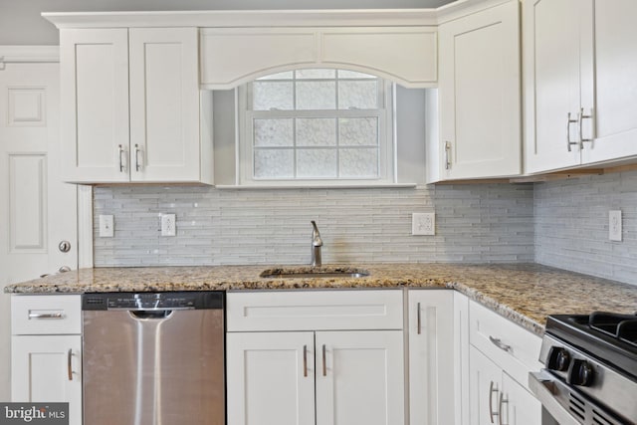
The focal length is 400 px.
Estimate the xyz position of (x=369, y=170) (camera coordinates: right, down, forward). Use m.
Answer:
(0.30, -0.25, 2.39)

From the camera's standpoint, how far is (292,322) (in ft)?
5.77

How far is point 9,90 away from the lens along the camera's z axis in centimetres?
232

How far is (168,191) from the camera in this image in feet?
7.50

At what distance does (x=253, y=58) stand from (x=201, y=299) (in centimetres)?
118

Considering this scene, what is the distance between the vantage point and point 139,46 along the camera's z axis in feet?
6.47

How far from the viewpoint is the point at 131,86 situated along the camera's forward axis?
6.47ft

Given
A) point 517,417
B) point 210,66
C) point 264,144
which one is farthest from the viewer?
point 264,144

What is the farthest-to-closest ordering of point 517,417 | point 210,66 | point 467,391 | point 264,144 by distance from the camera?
1. point 264,144
2. point 210,66
3. point 467,391
4. point 517,417

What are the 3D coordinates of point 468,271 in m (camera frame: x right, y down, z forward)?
(0.74, 0.29, 2.00)

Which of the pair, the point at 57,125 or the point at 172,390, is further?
the point at 57,125

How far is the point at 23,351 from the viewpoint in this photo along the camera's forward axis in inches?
68.2

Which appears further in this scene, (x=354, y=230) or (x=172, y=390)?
(x=354, y=230)

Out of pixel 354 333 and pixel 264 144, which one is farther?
pixel 264 144

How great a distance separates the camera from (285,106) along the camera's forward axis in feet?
7.86

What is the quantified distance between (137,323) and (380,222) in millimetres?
1337

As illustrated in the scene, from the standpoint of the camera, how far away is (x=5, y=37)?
233 centimetres

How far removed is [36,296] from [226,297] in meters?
0.82

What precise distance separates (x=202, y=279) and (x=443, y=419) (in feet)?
4.05

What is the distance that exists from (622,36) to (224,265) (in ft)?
6.48

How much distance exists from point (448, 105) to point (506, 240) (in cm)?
87

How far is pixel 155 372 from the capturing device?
1.72 m

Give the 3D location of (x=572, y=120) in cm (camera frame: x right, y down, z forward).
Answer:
(87, -31, 138)
